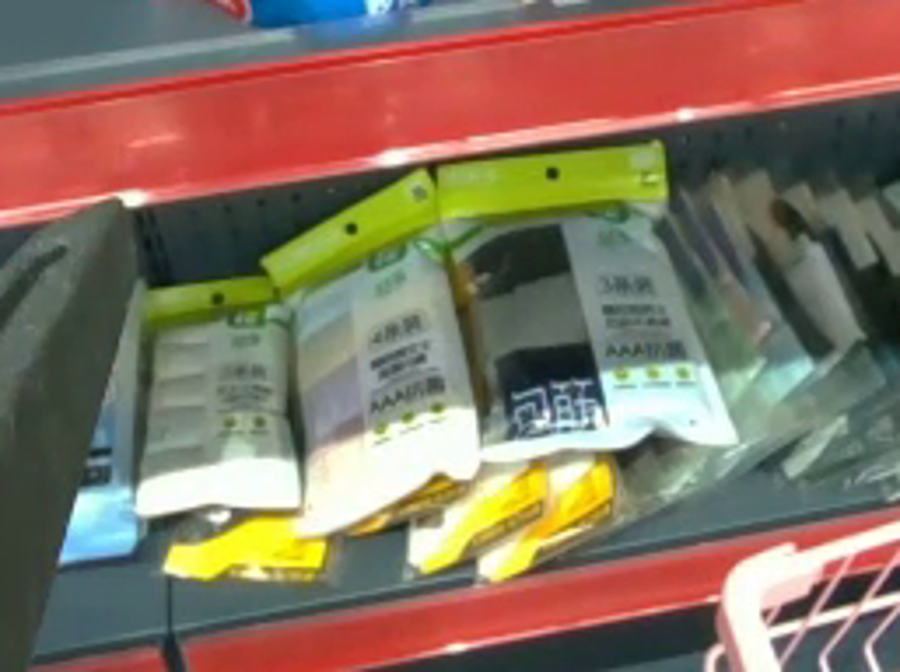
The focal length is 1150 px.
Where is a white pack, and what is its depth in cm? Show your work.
Position in the image: (215, 435)
Edges: (149, 400), (286, 392)
Apparent size = √((286 - 149)² + (400 - 392)²) = 137 px
Physical size ≈ 8.2 cm
Depth = focal length · physical size / apparent size = 1150 · 8.2 / 137 = 68.8 cm
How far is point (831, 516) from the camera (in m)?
0.661
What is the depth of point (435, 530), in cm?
65.7
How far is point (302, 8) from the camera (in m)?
0.351
